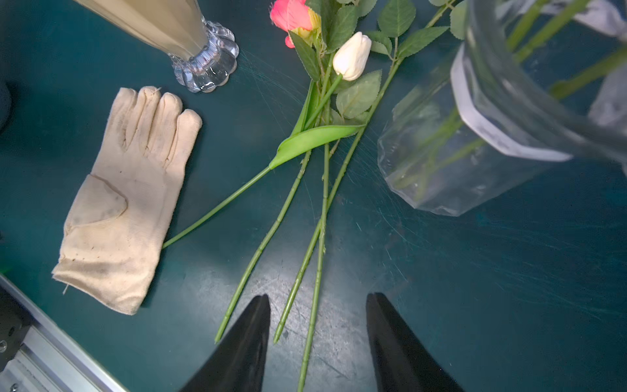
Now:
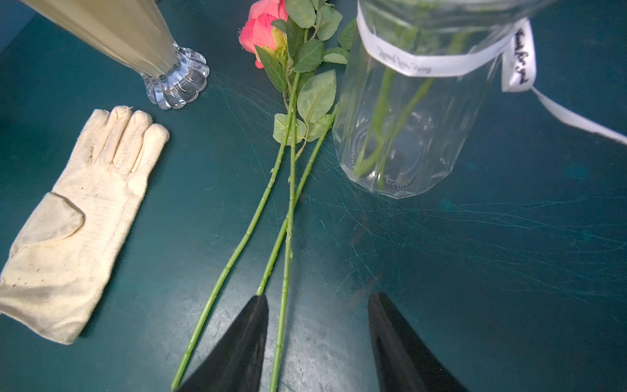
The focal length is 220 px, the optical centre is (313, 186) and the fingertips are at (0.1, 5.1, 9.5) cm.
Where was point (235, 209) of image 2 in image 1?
[273, 206]
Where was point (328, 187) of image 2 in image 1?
[365, 190]
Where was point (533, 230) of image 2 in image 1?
[561, 250]
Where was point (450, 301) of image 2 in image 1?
[472, 307]
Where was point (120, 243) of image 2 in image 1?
[165, 228]
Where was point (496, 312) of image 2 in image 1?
[513, 320]
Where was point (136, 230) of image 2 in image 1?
[178, 217]
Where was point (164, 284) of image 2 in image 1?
[210, 268]
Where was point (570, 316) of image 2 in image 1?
[581, 329]
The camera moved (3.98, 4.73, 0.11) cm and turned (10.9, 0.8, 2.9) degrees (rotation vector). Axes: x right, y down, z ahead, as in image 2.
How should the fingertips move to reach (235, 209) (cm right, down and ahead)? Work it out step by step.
In image 1: (273, 206)
Lens distortion: small
With the camera's turn undone = (273, 206) rotated by (-10.9, -0.8, -2.9) degrees = (270, 252)
Disparity in y = 252 − 209 = 43 px
Pixels from centre = 252 − 186 = 66 px
Depth = (focal length × move down − pixels from centre × move ahead) ÷ disparity = (220 × 4.73 − 66 × 0.11) ÷ 43 = (1040.6 − 7.26) ÷ 43 = 1033.34 ÷ 43 = 24.0 cm
Right of the camera ≈ -8.5 cm
Down from the camera ≈ 2.3 cm
Offset = (right, down, depth) − fingertips = (-8.5, 2.3, 24.0) − (0.1, 5.1, 9.5) = (-8.6, -2.8, 14.5) cm
Would closing now pinch that exact spot? no
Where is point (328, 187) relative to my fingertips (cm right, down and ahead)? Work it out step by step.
In image 1: (365, 190)
Lens distortion: small
With the camera's turn undone = (365, 190) rotated by (-10.9, -0.8, -2.9) degrees = (364, 230)
Disparity in y = 230 − 187 = 43 px
Pixels from centre = 230 − 186 = 44 px
Depth = (focal length × move down − pixels from centre × move ahead) ÷ disparity = (220 × 4.73 − 44 × 0.11) ÷ 43 = (1040.6 − 4.84) ÷ 43 = 1035.76 ÷ 43 = 24.1 cm
Right of the camera = (x − centre x) × depth ÷ focal length = (328 − 313) × 24.1 ÷ 220 = 1.6 cm
Down from the camera = (y − centre y) × depth ÷ focal length = (187 − 186) × 24.1 ÷ 220 = 0.1 cm
Offset = (right, down, depth) − fingertips = (1.6, 0.1, 24.1) − (0.1, 5.1, 9.5) = (1.5, -5.0, 14.6) cm
Would closing now pinch that exact spot? no
